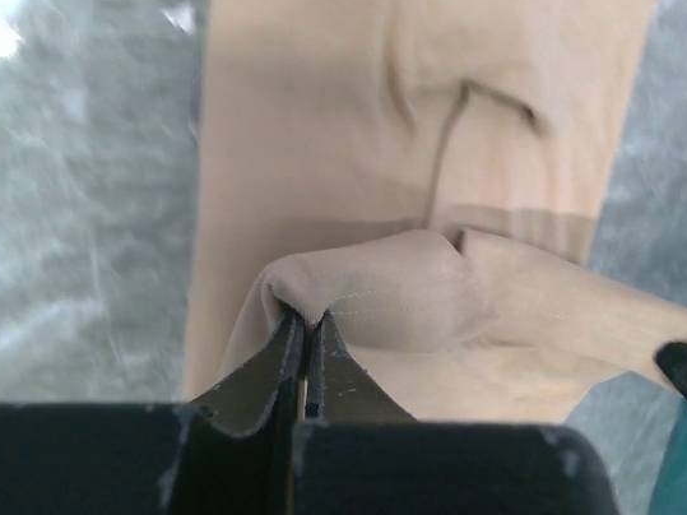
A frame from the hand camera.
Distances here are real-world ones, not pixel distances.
[request] The spot at (510, 202) from the spot at (660, 355), distance?
[reply] Approximately 99 mm
[request] The spot at (645, 219) from the spot at (182, 300), distance?
[reply] Approximately 295 mm
[request] The spot at (681, 311) from the spot at (120, 279), distance?
[reply] Approximately 238 mm
